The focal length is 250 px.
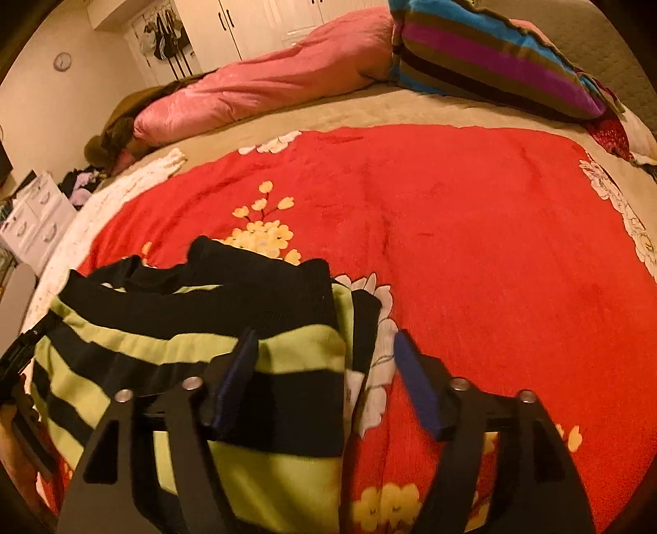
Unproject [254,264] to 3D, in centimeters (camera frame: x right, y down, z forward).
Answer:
(-5.6, -0.5, 19.0)

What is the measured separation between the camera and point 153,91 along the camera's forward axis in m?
0.612

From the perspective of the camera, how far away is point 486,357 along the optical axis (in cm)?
12.0

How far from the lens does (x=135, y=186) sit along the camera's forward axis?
18.87 inches

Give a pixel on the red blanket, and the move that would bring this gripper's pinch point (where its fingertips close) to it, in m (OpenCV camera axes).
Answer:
(472,247), offset (0.108, -0.054, 0.036)

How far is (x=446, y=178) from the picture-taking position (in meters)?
0.216

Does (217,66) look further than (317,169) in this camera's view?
Yes

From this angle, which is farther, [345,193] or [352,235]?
[345,193]

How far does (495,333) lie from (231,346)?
0.154m

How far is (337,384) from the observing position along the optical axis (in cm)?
10.3

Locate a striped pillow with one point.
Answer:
(493, 62)

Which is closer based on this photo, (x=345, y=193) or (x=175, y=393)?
(x=175, y=393)

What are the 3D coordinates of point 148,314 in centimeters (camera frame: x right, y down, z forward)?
(-14.2, 3.6, 16.2)

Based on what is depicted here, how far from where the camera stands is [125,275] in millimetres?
232

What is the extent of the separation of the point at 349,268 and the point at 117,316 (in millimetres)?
217

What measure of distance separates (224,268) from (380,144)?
224 millimetres

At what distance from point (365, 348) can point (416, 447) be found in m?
0.064

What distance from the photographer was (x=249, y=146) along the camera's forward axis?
1.341 feet

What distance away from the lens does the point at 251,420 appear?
0.307 ft
